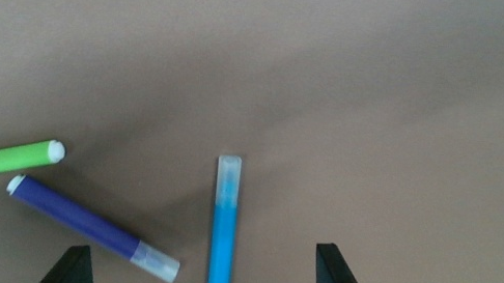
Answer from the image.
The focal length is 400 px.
Q: is it lined up with the blue marker seen at <229, 163> within 3cm or not
A: yes
Q: What is the depth value of the blue marker seen at <229, 163>? Measure in cm. Reply in plain English.
A: Estimated at 27.2cm.
